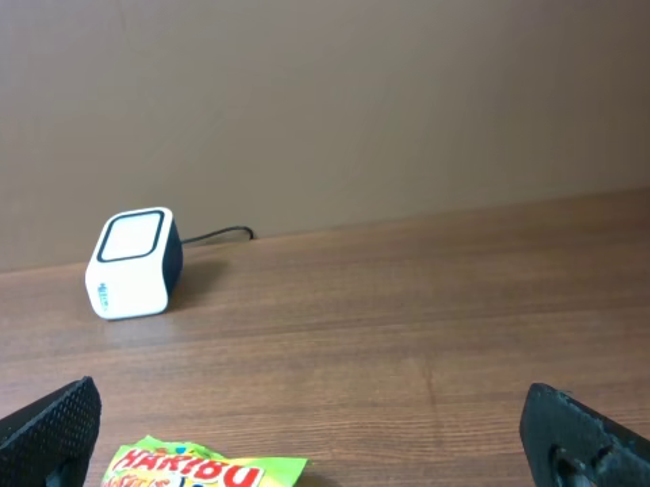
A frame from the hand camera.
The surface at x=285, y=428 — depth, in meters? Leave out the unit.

0.324

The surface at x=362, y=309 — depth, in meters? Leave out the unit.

0.449

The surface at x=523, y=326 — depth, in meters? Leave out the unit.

0.390

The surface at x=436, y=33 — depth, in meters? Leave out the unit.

0.527

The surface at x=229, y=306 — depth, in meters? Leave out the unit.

0.486

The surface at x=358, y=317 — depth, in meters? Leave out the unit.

0.437

